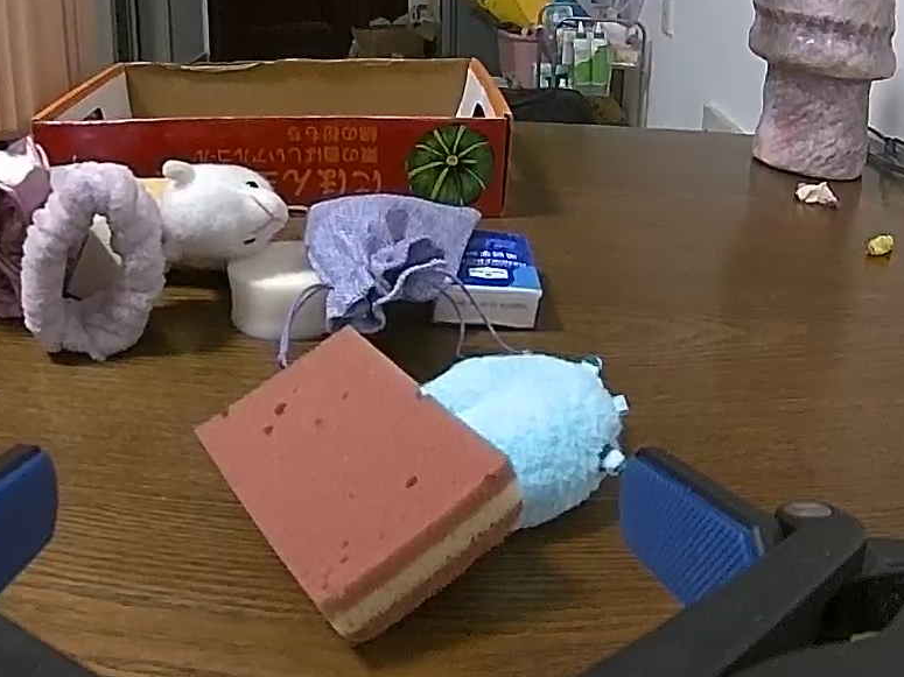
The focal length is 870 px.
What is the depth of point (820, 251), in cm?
52.1
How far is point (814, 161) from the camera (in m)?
0.659
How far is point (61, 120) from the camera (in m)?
0.563
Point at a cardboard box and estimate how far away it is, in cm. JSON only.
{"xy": [323, 127], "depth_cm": 55.4}
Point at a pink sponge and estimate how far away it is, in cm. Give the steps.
Position in the image: (375, 495)
Opposite edges: (271, 544), (448, 411)
Apparent span = √((448 − 271)² + (544 − 411)²) = 221 px
Real span ≈ 6.7 cm
Distance from the camera = focal length × real span / apparent span = 870 × 6.7 / 221 = 26.4 cm
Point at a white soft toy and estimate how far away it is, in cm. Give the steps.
Position in the image: (219, 211)
Opposite edges: (160, 211), (286, 222)
Apparent span = √((286 − 160)² + (222 − 211)²) = 126 px
Real span ≈ 6.0 cm
Distance from the camera = focal length × real span / apparent span = 870 × 6.0 / 126 = 41.4 cm
